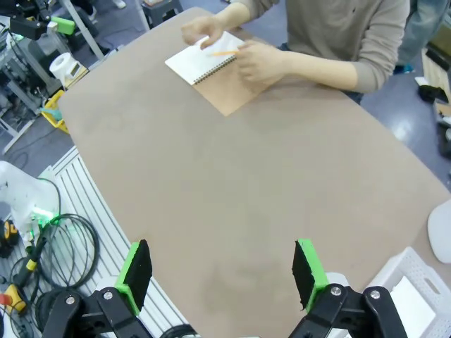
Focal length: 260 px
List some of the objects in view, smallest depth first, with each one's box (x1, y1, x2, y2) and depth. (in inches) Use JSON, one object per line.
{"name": "white paper", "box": [390, 276, 435, 338], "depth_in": 13.8}
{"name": "white rounded object", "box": [428, 200, 451, 263], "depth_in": 14.8}
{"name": "spiral notebook", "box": [166, 32, 276, 116], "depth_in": 24.7}
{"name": "white paper", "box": [165, 32, 244, 85], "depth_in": 25.9}
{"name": "white tape roll", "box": [49, 52, 79, 85], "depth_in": 58.5}
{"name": "white paper", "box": [414, 77, 429, 86], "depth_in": 63.0}
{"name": "yellow plastic stool", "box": [41, 90, 69, 134], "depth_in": 66.3}

